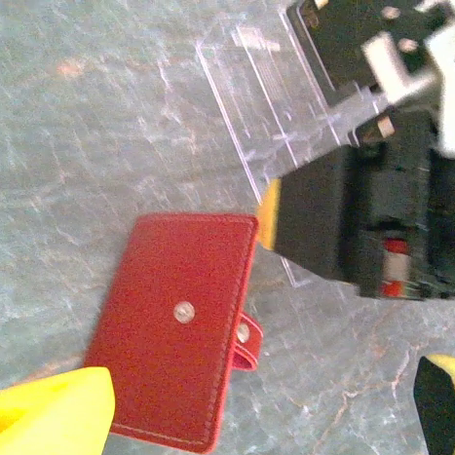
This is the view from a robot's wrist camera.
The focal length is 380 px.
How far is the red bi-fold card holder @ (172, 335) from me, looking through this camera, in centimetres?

Approx. 17.0 cm

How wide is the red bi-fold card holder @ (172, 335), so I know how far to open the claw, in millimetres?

Approx. 88 mm

